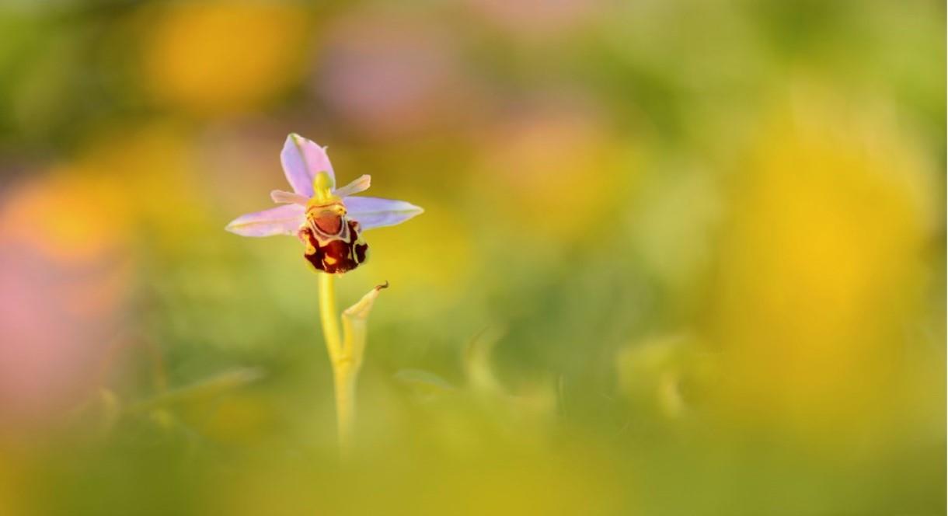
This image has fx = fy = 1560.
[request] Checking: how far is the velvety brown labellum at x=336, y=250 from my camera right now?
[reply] about 25 centimetres
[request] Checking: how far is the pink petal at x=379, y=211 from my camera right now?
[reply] about 26 centimetres
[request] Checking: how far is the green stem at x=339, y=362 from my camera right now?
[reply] about 24 centimetres
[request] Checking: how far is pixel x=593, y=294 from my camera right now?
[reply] about 36 centimetres
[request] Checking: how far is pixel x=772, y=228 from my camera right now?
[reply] about 16 centimetres
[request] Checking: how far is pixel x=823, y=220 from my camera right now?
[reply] about 16 centimetres
